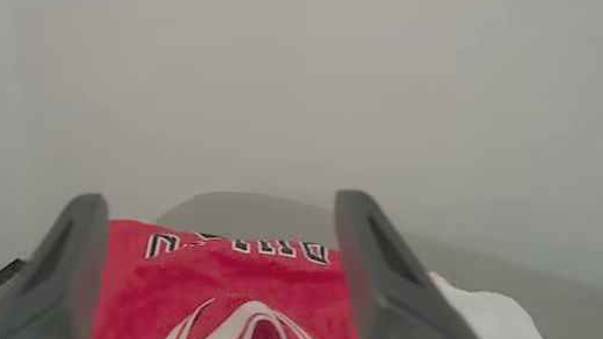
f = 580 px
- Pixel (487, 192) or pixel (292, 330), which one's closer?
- Pixel (292, 330)
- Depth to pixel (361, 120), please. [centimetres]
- 64.7 cm
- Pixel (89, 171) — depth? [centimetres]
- 75.5 cm
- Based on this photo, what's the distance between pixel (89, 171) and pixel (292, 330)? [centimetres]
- 50.4 cm
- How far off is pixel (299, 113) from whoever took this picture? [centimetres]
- 65.7 cm
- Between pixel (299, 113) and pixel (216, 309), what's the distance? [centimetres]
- 35.2 cm
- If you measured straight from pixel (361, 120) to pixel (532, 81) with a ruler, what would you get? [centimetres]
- 17.5 cm
